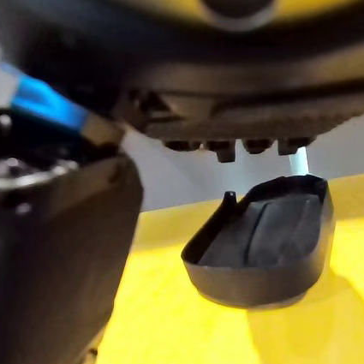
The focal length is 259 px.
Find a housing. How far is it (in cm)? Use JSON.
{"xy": [262, 249], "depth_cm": 28.1}
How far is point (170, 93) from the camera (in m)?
0.051
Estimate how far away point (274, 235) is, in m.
0.305
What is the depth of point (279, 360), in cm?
16.5
